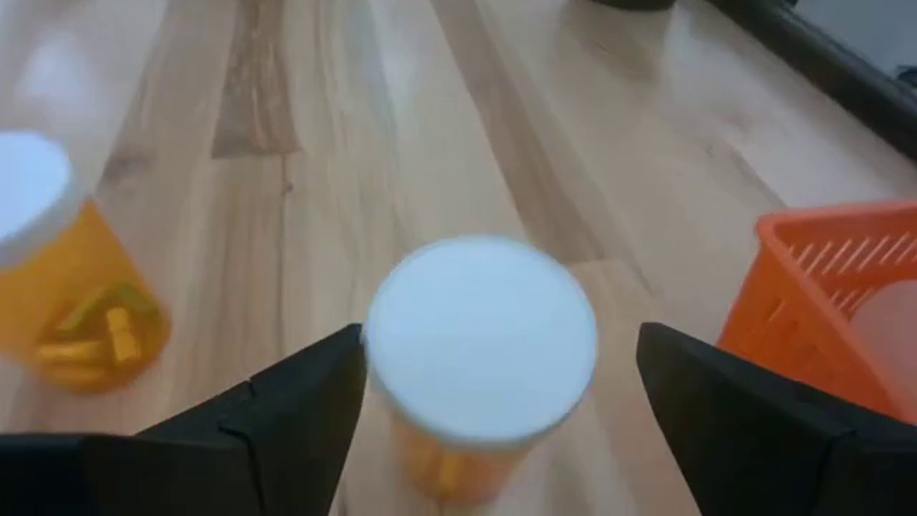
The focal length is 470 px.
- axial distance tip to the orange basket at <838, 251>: 4 centimetres
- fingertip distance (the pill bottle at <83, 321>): 11 centimetres
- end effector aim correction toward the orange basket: 11 centimetres right / 1 centimetre up
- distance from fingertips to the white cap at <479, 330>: 2 centimetres
